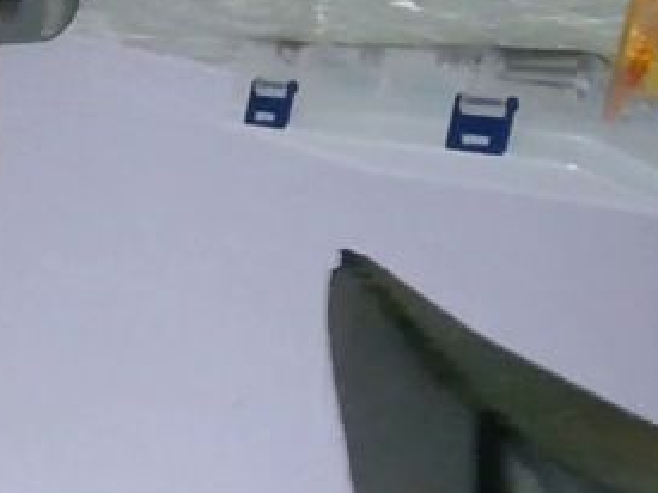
**Please compute the straight-line distance between pixel (649, 403) and pixel (458, 266). (in centimetres) A rough figure will do.**
17 centimetres

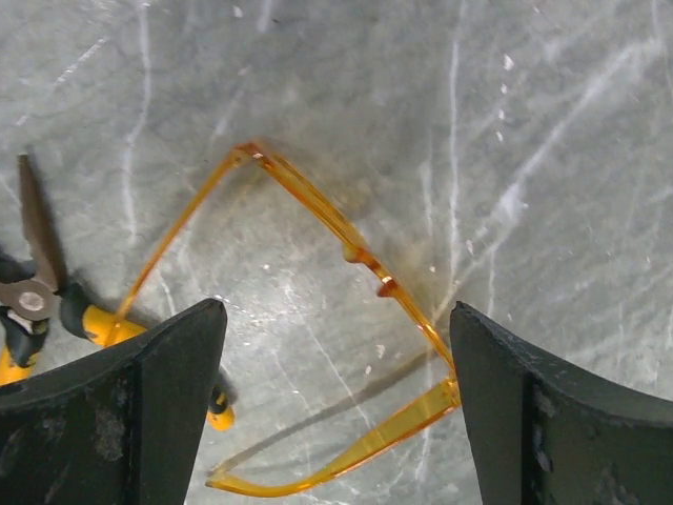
**Please compute the straight-line distance between pixel (484, 73) and pixel (186, 198). (in centimetres) A rough figure will do.**
14 centimetres

